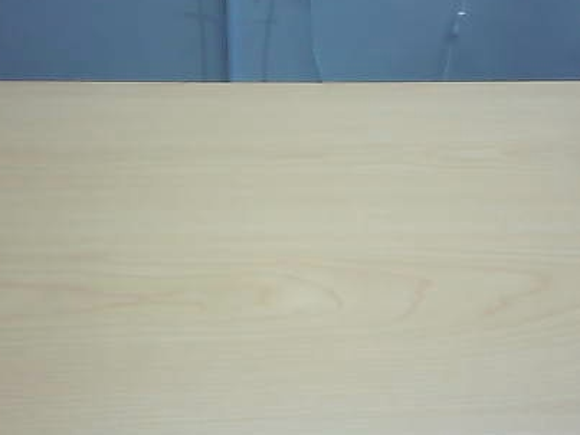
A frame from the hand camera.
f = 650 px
Between the spot at pixel <356, 300> and the spot at pixel <291, 45>, the greater distance from the camera belongs to the spot at pixel <291, 45>.
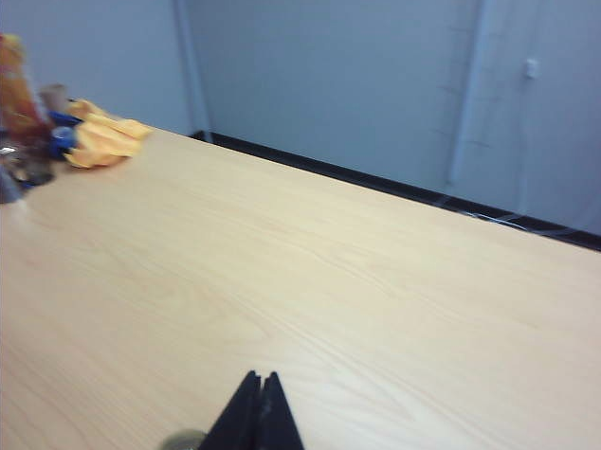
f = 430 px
Between the spot at pixel <83, 408> and the spot at pixel <103, 52>, the greater distance from the camera belongs to the spot at pixel <103, 52>.
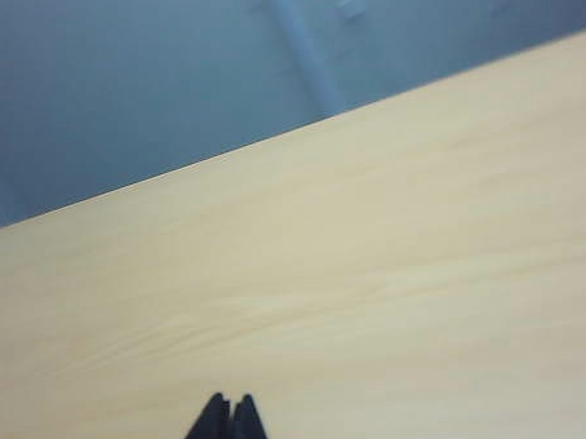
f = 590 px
Between the spot at pixel <169, 333> and the spot at pixel <150, 76>, the greater distance from the camera belongs to the spot at pixel <150, 76>.
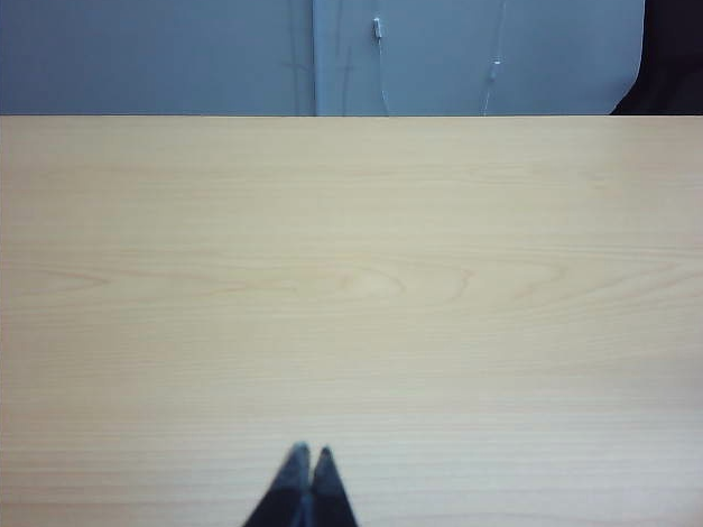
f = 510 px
Between the spot at pixel <239, 460> and the spot at pixel <569, 105>, the greater distance from the camera belongs to the spot at pixel <569, 105>.
